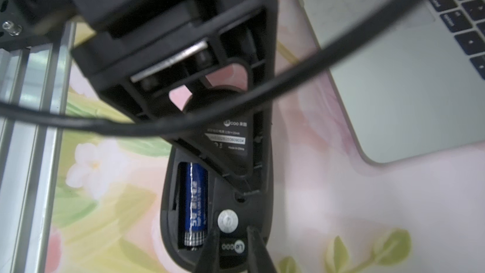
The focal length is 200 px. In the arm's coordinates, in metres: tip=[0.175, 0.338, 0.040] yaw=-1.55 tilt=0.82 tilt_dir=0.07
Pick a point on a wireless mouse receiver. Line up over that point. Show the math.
Wireless mouse receiver: pixel (232, 247)
Spot straight below the gripper: (232, 238)
Gap right in the picture ≈ 0.000 m
Gap up in the picture ≈ -0.004 m
Picture right, in the arm's axes = (cos(yaw), sin(yaw)) = (cos(-1.55), sin(-1.55)) = (0.021, -1.000)
Picture up, in the arm's axes = (-sin(yaw), cos(yaw)) = (1.000, 0.021)
Move = gap right * picture right + gap up * picture up = 0.000 * (0.021, -1.000) + (-0.004) * (1.000, 0.021) = (-0.004, 0.000) m
New position = tip + move = (0.175, 0.338) + (-0.004, 0.000) = (0.171, 0.338) m
Length of the move = sqrt((-0.004)^2 + 0.000^2) = 0.004 m
Lined up before moving (within 0.02 m)? 0.004 < 0.02, so yes
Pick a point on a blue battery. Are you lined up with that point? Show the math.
Blue battery: pixel (194, 198)
Spot straight below the gripper: (232, 238)
Gap right in the picture ≈ -0.020 m
Gap up in the picture ≈ 0.016 m
Picture right, in the arm's axes = (cos(yaw), sin(yaw)) = (cos(-1.55), sin(-1.55)) = (0.021, -1.000)
Picture up, in the arm's axes = (-sin(yaw), cos(yaw)) = (1.000, 0.021)
Move = gap right * picture right + gap up * picture up = -0.020 * (0.021, -1.000) + 0.016 * (1.000, 0.021) = (0.016, 0.020) m
New position = tip + move = (0.175, 0.338) + (0.016, 0.020) = (0.191, 0.358) m
Length of the move = sqrt(0.016^2 + 0.020^2) = 0.026 m
Lined up (within 0.02 m)? 0.026 >= 0.02, so no
